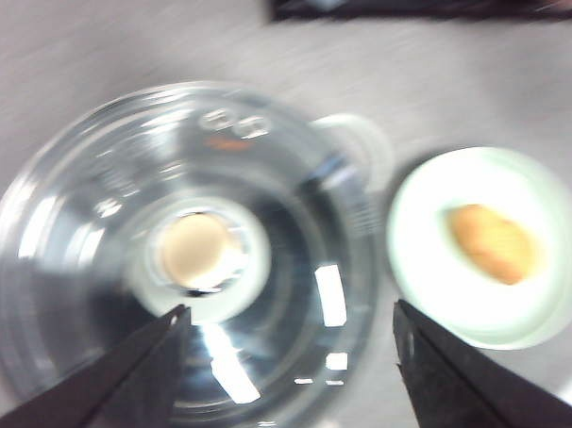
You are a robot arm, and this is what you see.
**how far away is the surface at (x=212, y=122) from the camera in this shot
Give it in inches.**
Somewhere near 11.7 inches.

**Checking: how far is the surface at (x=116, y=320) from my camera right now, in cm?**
I'd say 34.6 centimetres.

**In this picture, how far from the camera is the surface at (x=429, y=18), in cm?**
I'd say 51.8 centimetres.

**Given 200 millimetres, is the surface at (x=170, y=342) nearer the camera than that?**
Yes.

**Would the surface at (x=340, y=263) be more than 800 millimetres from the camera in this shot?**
No.

